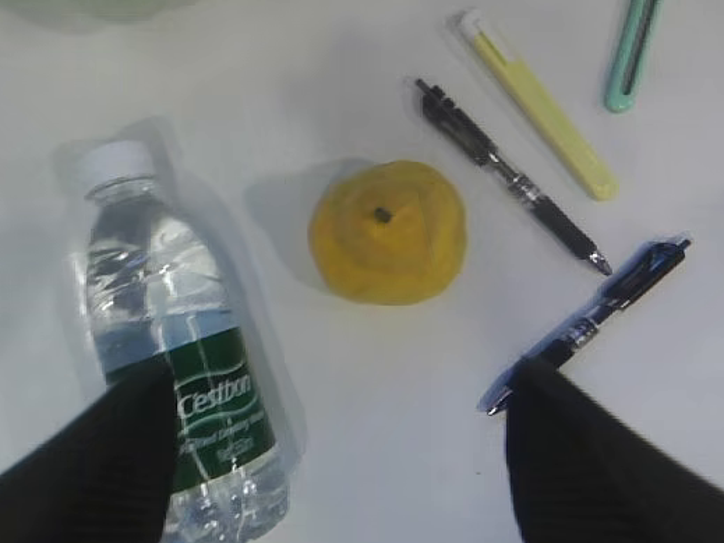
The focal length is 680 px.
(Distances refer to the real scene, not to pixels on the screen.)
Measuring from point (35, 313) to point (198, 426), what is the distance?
0.108 metres

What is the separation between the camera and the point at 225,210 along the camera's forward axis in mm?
339

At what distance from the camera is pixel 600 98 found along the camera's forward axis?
1.267 feet

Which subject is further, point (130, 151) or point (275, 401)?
point (275, 401)

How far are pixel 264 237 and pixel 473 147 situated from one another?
12.0 centimetres

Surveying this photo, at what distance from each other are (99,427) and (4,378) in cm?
25.7

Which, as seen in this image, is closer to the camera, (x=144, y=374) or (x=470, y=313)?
(x=144, y=374)

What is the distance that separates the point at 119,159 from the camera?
29.2 cm

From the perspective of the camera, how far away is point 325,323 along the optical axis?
0.345 metres

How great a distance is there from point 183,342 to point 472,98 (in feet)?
0.668

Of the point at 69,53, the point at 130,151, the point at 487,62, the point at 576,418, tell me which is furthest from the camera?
the point at 487,62

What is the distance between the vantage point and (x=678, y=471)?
0.088 meters

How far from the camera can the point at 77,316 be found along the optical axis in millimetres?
322

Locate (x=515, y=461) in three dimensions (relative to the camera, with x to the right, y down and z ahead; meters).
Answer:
(0.025, 0.031, 0.118)

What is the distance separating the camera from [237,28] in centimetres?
34.9

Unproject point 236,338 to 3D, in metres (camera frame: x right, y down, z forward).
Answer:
(-0.054, 0.029, 0.293)

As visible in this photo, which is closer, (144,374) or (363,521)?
(144,374)

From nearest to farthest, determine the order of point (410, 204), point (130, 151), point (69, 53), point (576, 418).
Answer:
1. point (576, 418)
2. point (410, 204)
3. point (130, 151)
4. point (69, 53)

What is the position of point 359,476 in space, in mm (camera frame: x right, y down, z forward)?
(-2, 99, 342)

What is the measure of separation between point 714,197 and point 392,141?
18.6 cm

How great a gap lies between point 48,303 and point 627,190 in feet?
1.004

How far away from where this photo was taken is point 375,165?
35.4cm

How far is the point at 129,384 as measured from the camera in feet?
0.348
